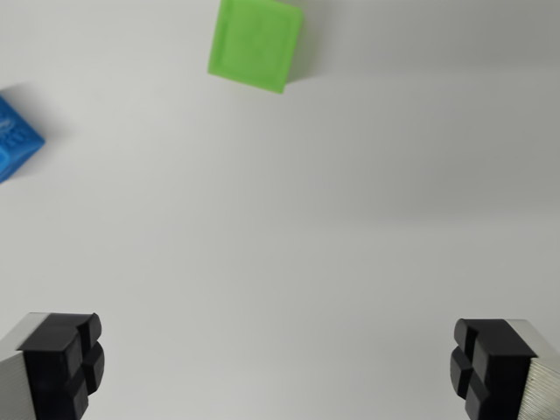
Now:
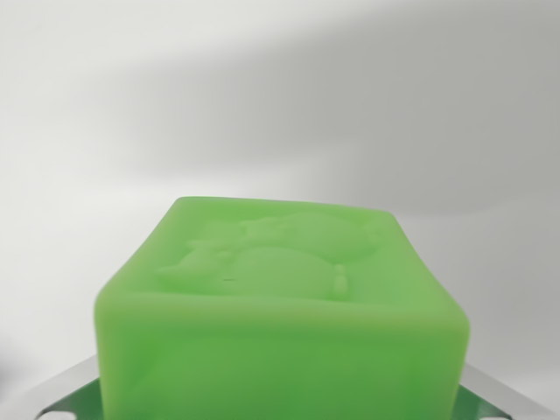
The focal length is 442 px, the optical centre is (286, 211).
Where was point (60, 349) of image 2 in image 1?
[94, 119]
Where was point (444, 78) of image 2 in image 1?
out of view
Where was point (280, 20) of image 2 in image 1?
out of view
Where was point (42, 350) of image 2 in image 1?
[82, 118]
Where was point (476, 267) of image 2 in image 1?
[343, 98]
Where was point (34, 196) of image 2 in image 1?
[92, 15]
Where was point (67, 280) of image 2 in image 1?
[104, 73]
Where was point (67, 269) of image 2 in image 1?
[105, 65]
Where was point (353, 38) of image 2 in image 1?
out of view
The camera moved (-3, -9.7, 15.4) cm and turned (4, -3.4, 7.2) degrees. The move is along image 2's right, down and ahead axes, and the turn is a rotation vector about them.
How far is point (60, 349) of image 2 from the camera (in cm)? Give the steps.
Same point in image 1: (94, 119)
Lens distortion: small
Without the rotation = (94, 119) rotated by (-4, 3.4, -7.2) degrees = (118, 175)
Shift in y = 175 − 349 = -174 px
Pixels from centre = 175 − 211 = -36 px
Depth = (focal length × move down − pixels from centre × move ahead) / shift = (442 × (-9.7) − (-36) × 15.4) / (-174) = (-4287.4 − (-554.4)) / (-174) = -3733 / (-174) = 21.5 cm
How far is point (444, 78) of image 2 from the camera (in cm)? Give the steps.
Same point in image 1: out of view, so can't triangulate
Estimated depth ≈ 17.8 cm
